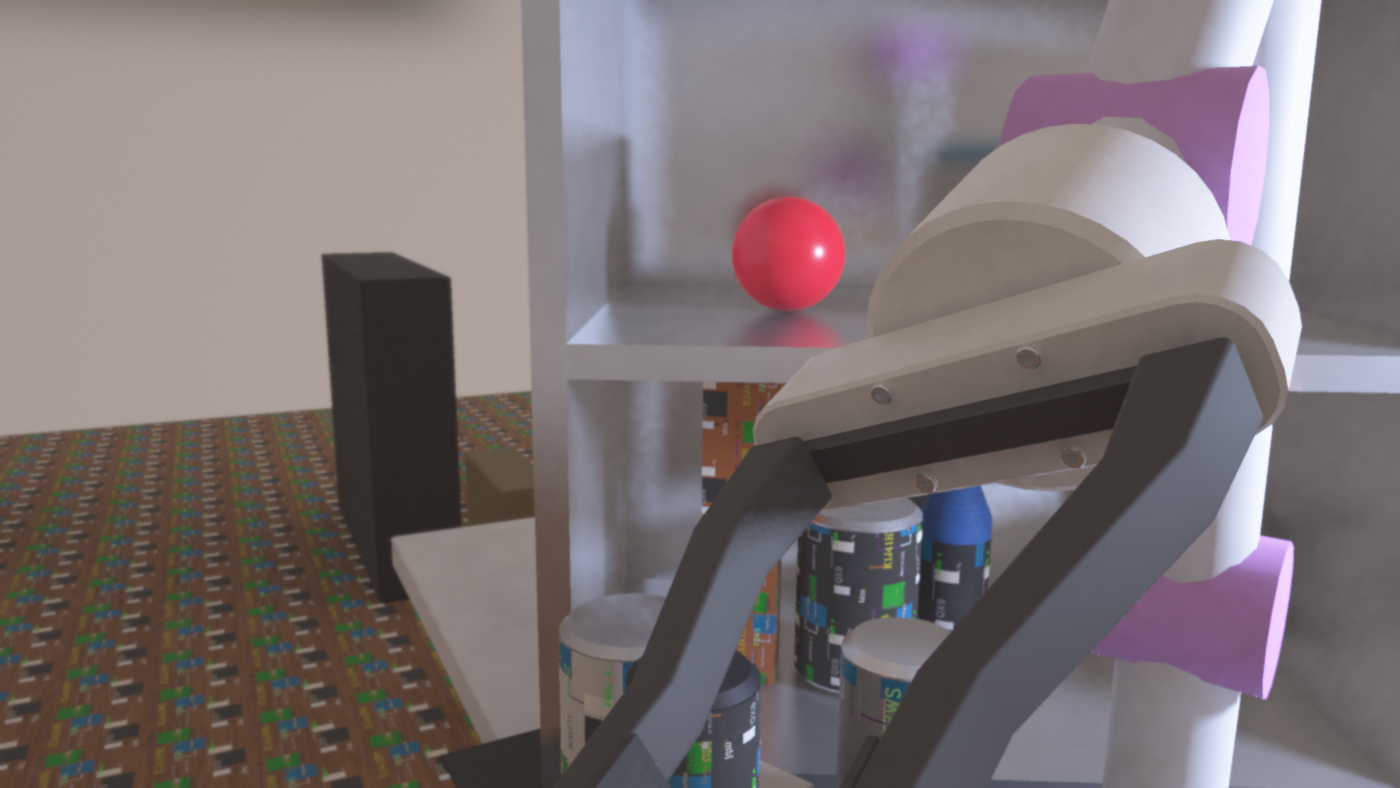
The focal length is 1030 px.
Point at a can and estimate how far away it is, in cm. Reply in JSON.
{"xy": [852, 580], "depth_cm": 59.4}
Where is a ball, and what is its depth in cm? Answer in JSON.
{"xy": [788, 253], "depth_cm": 57.5}
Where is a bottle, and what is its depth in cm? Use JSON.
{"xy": [953, 555], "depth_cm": 66.0}
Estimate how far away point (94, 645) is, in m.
2.389
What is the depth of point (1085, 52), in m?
0.695
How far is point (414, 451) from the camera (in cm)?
258.6
